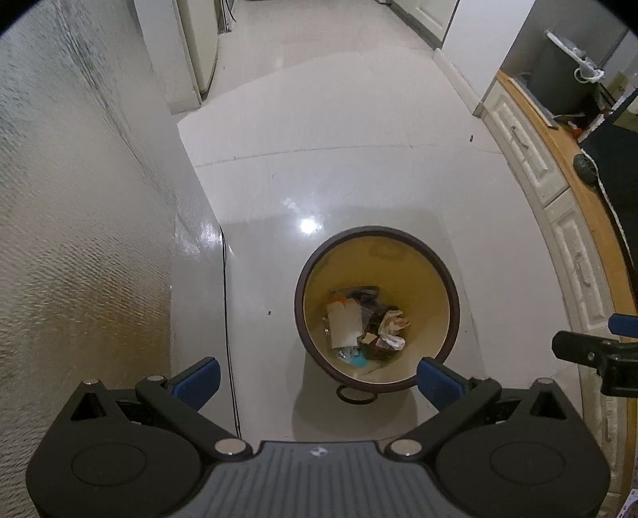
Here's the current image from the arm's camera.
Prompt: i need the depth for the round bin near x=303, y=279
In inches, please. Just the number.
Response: 16.4

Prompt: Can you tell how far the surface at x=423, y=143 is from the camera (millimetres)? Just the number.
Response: 849

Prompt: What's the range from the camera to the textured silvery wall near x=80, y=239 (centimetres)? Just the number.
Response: 14.5

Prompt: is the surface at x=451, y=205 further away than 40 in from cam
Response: no

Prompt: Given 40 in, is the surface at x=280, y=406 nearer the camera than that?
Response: yes

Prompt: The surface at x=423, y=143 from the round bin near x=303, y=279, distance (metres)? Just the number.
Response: 0.735

